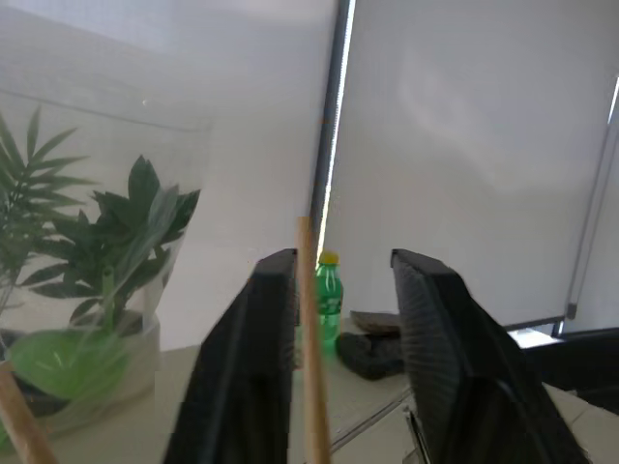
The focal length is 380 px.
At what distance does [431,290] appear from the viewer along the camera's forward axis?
2.93 inches

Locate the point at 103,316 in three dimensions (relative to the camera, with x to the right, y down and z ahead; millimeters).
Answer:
(-200, 81, 370)

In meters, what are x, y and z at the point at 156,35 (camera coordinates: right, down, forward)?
(-0.262, -0.341, 0.650)

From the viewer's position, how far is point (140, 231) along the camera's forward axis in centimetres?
34.4

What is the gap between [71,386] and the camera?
13.46 inches

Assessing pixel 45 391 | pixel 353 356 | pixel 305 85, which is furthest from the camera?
pixel 305 85

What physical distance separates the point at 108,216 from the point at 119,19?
44.4cm

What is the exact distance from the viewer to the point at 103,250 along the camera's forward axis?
34.6cm

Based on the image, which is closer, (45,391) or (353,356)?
(45,391)

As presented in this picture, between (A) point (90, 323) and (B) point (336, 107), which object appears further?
(B) point (336, 107)

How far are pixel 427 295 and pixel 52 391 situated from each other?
14.87 inches

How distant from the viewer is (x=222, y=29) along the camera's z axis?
70.2 cm

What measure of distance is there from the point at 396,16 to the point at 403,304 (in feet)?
3.011

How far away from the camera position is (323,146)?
846 millimetres

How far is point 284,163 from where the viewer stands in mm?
827

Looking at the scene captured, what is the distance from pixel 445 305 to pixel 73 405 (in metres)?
0.398

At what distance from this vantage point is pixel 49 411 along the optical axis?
338 millimetres

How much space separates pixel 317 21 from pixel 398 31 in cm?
19.6

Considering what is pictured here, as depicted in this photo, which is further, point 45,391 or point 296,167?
point 296,167

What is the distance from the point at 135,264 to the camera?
0.364 metres

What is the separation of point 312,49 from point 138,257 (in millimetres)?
622

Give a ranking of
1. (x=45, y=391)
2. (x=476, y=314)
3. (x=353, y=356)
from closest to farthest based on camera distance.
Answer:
(x=476, y=314) → (x=45, y=391) → (x=353, y=356)

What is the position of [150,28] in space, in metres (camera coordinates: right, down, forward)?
(-0.268, -0.348, 0.642)
